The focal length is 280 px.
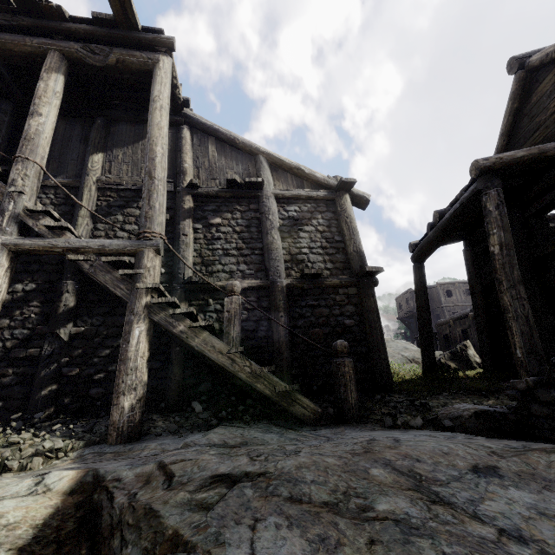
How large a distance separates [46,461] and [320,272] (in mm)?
5933

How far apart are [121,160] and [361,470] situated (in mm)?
9200

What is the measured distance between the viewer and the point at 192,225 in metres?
7.65

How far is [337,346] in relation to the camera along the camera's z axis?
15.9 ft

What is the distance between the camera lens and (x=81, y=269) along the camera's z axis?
21.6 ft

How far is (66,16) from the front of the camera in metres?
6.21

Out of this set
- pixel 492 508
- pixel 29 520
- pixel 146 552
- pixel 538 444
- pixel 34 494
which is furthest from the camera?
pixel 538 444

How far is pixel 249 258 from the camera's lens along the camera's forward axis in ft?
24.7

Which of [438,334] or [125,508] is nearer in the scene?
[125,508]

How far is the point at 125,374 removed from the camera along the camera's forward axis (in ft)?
13.5

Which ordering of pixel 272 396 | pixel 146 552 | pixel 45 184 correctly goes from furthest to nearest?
pixel 45 184 > pixel 272 396 > pixel 146 552

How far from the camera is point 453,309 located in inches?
1276

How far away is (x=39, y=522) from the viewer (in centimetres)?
231

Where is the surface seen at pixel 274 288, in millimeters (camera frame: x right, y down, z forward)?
(-78, 280, 7156)

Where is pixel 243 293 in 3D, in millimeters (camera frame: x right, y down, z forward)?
(-882, 413, 7145)

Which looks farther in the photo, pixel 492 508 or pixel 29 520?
pixel 29 520

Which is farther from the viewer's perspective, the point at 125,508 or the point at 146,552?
the point at 125,508

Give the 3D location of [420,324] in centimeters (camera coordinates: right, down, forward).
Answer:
(518, 172, 1009)

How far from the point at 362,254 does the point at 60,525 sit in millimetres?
7469

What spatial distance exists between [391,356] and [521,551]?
14177 millimetres

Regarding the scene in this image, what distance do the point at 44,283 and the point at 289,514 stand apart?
7312 millimetres

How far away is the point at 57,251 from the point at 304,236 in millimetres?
5653

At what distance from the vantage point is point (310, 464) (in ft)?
8.29
